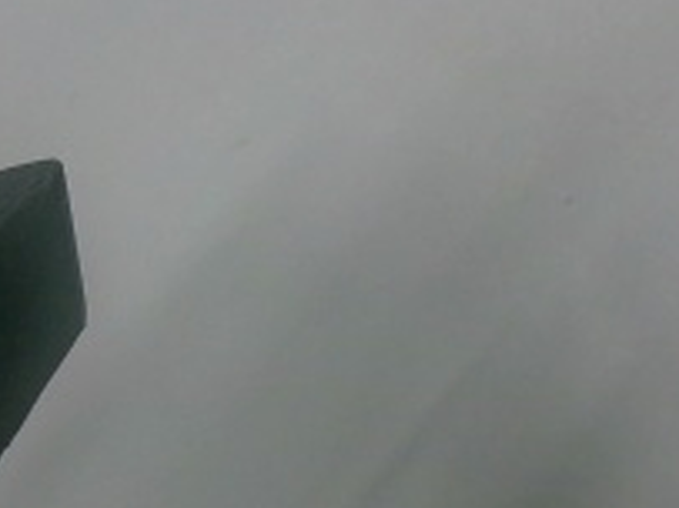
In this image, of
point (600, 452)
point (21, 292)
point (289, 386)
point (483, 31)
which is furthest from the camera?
point (483, 31)

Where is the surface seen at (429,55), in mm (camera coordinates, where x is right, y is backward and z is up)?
(22, -177, 49)

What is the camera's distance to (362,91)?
0.18m

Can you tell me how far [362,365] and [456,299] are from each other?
0.078ft

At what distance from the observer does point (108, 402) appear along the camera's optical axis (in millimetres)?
163

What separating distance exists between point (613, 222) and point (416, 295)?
1.72 inches

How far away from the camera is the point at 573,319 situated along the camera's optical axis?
0.14 m

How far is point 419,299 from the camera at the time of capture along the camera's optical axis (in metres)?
0.15

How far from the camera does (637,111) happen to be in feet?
0.52

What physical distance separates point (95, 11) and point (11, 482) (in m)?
0.13

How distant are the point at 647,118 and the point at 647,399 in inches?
2.41

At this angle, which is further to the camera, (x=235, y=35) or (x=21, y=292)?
(x=235, y=35)

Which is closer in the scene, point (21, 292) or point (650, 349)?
point (21, 292)

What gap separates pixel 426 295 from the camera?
15.4cm

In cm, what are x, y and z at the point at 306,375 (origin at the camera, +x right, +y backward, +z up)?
(-0.7, -15.4, -2.5)

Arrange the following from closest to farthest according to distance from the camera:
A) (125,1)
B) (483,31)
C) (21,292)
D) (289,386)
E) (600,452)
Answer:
(21,292)
(600,452)
(289,386)
(483,31)
(125,1)

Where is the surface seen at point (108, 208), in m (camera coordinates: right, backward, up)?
(-0.058, -0.183, 0.012)

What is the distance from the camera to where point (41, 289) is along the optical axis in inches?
3.44

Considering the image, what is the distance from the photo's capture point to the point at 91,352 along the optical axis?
169 mm

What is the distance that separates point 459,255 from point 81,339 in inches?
3.50

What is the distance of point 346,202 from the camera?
0.547 ft

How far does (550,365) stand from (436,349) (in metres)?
0.02
